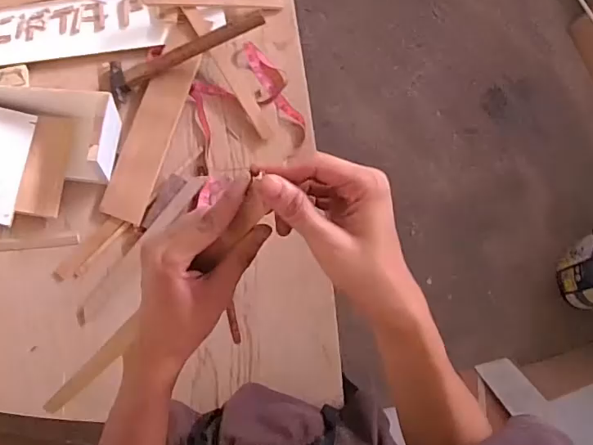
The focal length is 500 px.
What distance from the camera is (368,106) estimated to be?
1.91m

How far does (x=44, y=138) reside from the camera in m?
0.79

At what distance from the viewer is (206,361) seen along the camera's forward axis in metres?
0.79

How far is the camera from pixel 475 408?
394 mm

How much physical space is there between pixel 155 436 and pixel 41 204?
0.55 m

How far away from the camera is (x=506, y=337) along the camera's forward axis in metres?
1.54

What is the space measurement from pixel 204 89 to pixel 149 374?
0.64 metres

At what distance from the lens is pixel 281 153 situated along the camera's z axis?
2.898ft

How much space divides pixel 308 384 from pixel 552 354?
3.452 ft

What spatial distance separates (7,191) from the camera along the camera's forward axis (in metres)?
0.75

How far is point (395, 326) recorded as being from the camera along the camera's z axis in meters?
0.35

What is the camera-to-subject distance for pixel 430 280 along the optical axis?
164.1 cm

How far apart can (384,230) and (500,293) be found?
142.9 centimetres

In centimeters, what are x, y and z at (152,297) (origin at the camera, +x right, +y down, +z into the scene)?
(-10.4, 5.8, 36.1)

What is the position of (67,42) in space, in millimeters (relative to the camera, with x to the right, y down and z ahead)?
(-446, -338, 859)

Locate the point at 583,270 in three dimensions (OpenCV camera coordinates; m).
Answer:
(0.964, 0.214, 1.502)
